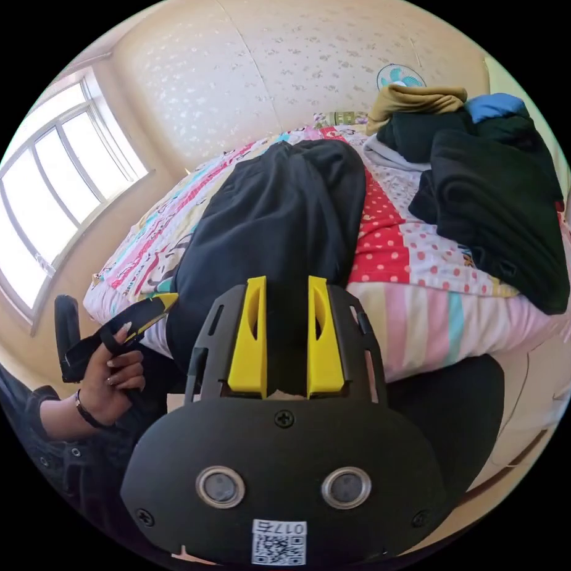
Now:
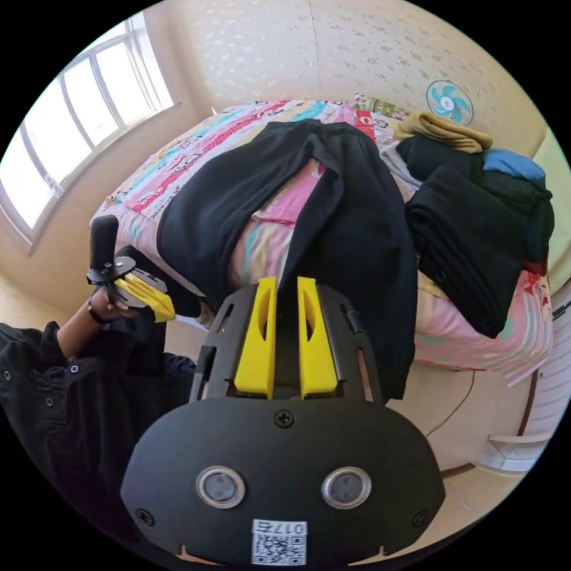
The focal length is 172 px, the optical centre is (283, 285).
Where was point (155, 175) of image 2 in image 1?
[135, 245]
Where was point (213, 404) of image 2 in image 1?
on the gripper
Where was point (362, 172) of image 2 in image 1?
[351, 175]
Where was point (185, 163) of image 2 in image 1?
[160, 227]
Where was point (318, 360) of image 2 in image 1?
moved
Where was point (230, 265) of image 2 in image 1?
hidden
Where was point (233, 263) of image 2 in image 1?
hidden
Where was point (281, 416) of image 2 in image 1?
on the gripper
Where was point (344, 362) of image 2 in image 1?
on the gripper
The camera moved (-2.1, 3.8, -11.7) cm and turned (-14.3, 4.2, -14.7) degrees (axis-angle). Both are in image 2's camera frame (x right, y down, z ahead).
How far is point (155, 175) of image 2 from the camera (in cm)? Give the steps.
Match in image 1: (135, 245)
Lens distortion: too large to triangulate
Depth ≈ 59.1 cm
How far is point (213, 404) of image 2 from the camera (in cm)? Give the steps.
Match in image 1: it moves with the camera, so can't triangulate
Depth ≈ 4.6 cm
